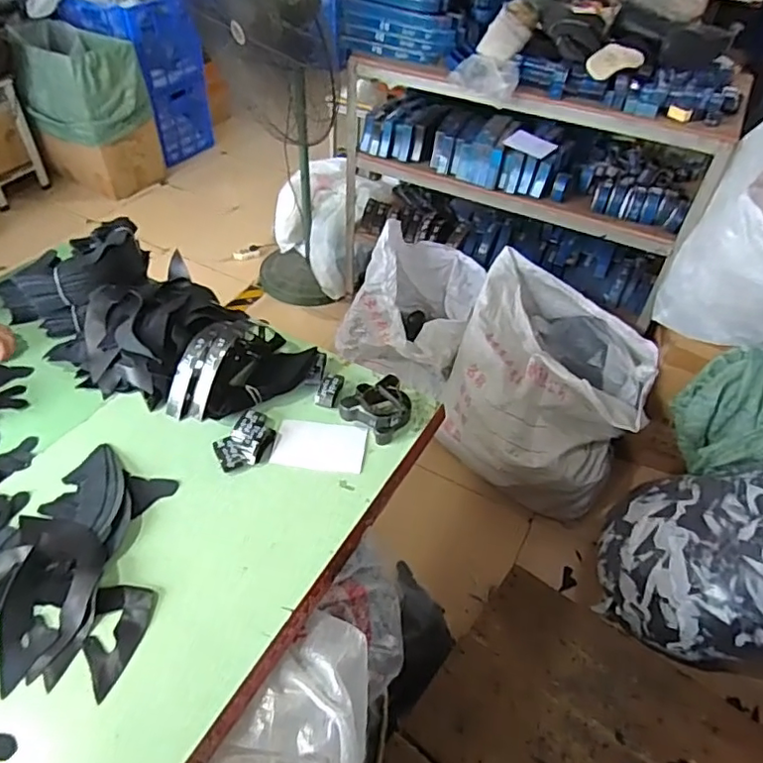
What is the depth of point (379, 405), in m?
0.997
